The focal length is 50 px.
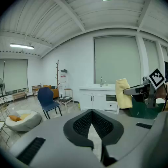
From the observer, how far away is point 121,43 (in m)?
1.131

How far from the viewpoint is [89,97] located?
117.5 centimetres

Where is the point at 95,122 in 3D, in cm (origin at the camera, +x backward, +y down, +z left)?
(-8.5, 8.1, -2.2)

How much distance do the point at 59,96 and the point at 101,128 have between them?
7.173ft

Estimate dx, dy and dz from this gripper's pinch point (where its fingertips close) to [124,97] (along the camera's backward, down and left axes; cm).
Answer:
(-7.9, 1.1, -16.7)

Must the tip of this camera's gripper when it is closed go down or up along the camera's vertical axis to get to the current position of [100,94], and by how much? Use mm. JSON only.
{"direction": "down", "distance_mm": 194}

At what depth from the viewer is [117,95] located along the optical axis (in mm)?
206

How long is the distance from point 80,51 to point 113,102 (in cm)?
198.6

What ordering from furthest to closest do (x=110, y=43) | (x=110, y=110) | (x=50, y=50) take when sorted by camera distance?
(x=50, y=50)
(x=110, y=43)
(x=110, y=110)

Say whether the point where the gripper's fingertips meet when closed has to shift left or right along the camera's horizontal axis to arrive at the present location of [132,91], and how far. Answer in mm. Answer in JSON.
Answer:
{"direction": "right", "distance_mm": 178}

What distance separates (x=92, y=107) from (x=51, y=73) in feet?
9.405

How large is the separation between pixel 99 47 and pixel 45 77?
3.735 m

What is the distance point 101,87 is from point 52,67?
113.12 inches

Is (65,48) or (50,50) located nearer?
(65,48)

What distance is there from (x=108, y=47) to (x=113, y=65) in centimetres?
65.9

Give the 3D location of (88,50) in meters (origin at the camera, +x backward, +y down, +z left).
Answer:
(-1.544, -1.187, -0.151)

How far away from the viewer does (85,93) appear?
3.949 ft

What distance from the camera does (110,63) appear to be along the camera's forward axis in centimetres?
141.2

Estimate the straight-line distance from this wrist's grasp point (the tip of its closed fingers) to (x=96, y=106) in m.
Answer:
1.160

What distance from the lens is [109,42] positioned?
4.300 ft

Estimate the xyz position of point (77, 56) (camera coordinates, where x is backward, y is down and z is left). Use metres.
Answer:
(-1.767, -1.045, 0.263)

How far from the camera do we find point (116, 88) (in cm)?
21.0

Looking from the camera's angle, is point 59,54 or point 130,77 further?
point 59,54

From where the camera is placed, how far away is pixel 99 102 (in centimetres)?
108.1

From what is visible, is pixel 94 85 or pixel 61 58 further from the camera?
pixel 61 58

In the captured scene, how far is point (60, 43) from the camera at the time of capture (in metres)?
1.990

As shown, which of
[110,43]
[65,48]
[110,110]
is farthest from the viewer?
[65,48]
